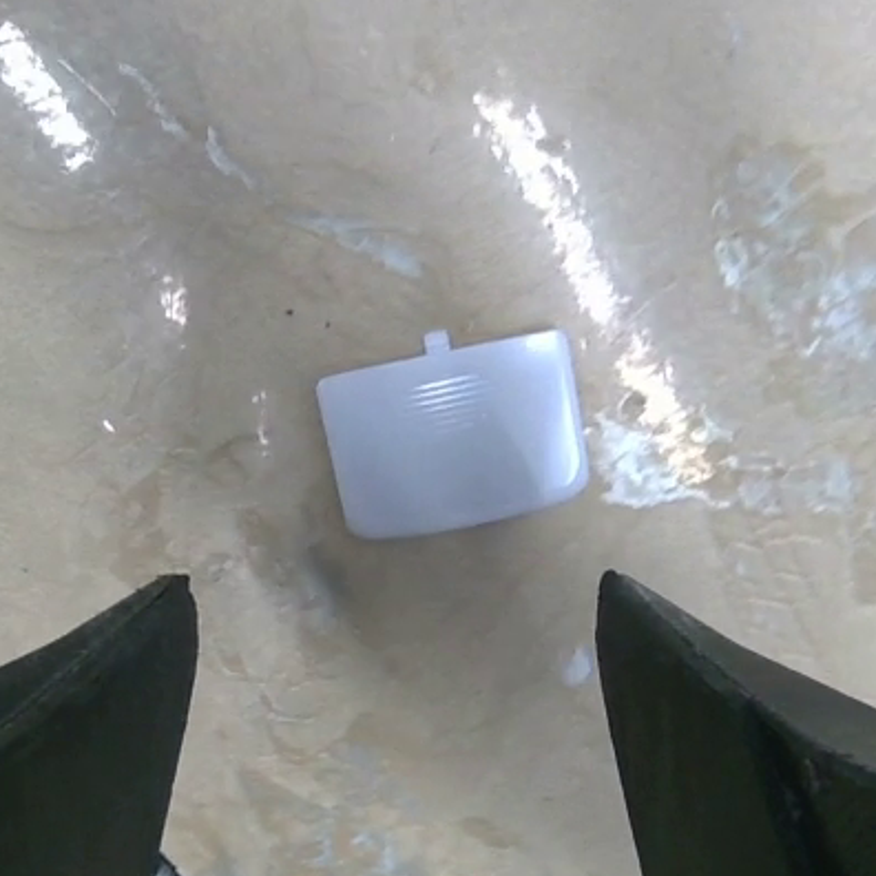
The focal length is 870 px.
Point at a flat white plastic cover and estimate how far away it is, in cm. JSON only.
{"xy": [452, 432], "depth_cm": 17.3}
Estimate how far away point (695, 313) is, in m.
0.167
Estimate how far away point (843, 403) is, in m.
0.175
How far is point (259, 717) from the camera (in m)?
0.195
